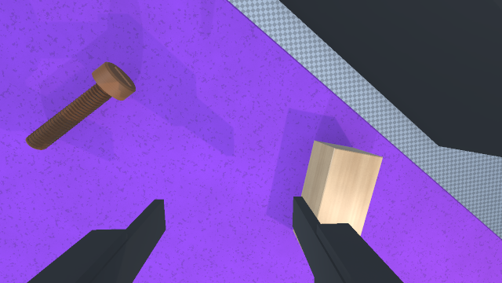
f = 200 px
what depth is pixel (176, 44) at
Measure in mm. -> roughly 192 mm
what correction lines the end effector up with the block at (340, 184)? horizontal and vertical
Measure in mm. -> 93 mm right, then 12 mm up
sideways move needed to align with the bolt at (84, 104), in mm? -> 124 mm left
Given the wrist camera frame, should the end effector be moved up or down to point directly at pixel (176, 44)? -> up
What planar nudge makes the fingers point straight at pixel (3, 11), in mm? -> 196 mm left, then 159 mm up
